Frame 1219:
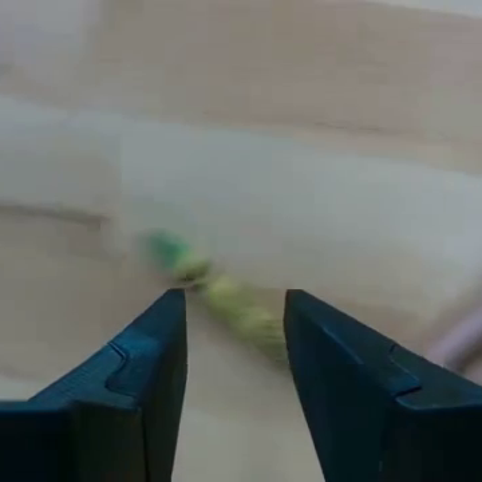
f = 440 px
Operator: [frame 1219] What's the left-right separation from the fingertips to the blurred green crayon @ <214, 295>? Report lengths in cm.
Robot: 0.7 cm to the left
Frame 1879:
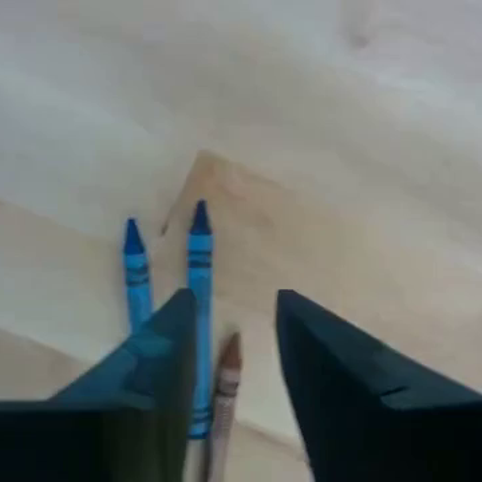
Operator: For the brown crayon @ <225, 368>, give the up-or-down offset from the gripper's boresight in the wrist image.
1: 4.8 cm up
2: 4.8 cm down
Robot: 2
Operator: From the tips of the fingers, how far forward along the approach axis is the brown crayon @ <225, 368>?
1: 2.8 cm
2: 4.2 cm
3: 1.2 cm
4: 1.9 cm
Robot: 2
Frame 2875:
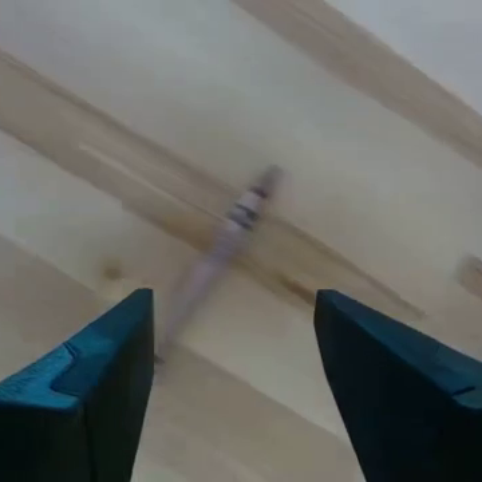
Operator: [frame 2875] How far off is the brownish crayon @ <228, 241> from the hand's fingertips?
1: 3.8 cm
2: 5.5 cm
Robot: 2
